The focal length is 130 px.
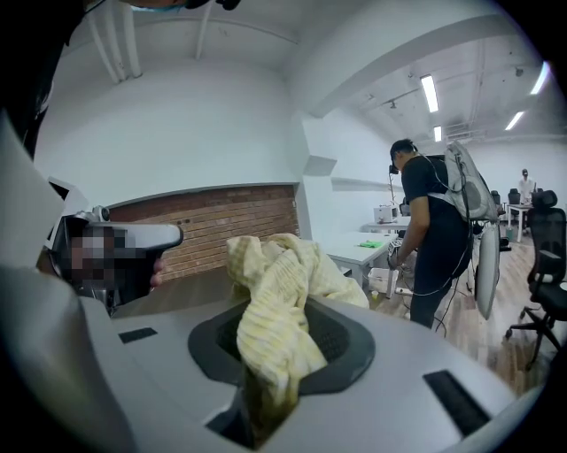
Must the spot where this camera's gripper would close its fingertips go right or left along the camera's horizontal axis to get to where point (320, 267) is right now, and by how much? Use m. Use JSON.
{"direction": "right", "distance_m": 0.038}

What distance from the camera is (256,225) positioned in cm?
121.3

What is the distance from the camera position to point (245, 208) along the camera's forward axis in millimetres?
1163

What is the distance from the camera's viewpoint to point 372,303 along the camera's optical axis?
3.861 feet

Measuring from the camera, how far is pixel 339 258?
0.865 m

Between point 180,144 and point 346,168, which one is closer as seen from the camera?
point 180,144

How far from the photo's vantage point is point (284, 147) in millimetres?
1208

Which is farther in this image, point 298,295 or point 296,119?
point 296,119

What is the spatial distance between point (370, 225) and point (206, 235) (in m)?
2.212

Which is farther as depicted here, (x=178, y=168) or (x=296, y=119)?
(x=296, y=119)

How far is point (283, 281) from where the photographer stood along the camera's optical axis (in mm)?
97

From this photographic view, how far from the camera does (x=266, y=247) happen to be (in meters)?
0.110

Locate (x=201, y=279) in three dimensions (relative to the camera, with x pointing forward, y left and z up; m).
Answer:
(0.840, 0.599, -0.371)

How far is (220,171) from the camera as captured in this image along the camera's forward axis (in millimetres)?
927

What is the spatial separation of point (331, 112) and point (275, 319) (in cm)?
251.3

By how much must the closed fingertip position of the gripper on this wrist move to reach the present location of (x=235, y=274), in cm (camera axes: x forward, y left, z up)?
(-0.5, 3.3, 1.5)

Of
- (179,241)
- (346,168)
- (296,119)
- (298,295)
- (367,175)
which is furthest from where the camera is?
(367,175)

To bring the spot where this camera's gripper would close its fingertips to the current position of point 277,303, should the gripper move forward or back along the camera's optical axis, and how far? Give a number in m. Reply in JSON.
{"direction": "back", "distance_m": 0.021}

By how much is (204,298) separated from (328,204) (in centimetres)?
135.0

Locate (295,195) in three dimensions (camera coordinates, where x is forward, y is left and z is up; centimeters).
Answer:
(140.4, -11.2, 33.7)

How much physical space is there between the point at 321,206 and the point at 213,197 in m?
1.022

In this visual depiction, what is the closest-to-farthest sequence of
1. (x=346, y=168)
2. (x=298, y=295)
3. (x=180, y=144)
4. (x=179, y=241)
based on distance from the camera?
1. (x=298, y=295)
2. (x=179, y=241)
3. (x=180, y=144)
4. (x=346, y=168)

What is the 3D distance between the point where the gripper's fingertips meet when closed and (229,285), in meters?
0.759

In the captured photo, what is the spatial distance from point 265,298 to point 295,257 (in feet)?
0.127

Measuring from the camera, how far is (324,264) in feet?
0.378

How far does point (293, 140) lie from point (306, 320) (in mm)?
1463

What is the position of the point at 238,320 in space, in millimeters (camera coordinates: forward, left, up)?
(75, 30, -61)
